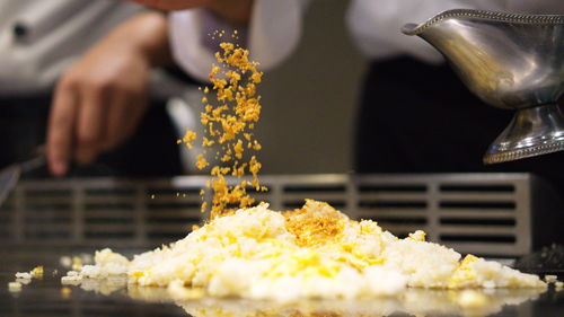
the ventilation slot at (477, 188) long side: 7.0cm.
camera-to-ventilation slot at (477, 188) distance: 114.3cm.
